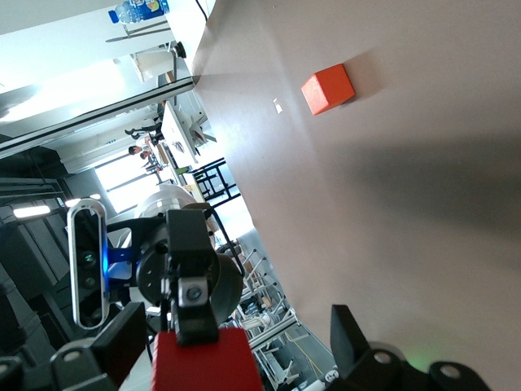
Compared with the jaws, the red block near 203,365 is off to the left.
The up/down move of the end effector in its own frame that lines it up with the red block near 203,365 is one centimetre down.
